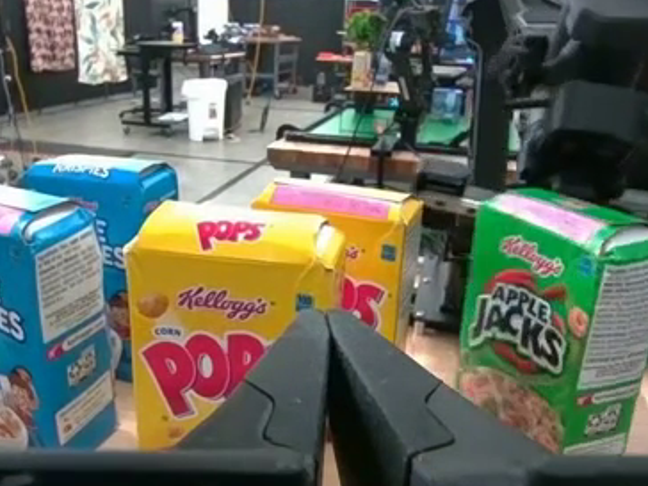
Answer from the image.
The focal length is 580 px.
Looking at pixel column 155, row 175 and pixel column 6, row 170, what sits nearer the lens is pixel column 155, row 175.
Relative to the camera, pixel column 202, row 351 sits at a depth of 0.212 m.
Relative to the camera, pixel column 118, row 287 is deeper than pixel column 105, row 317 by 0.047 m.
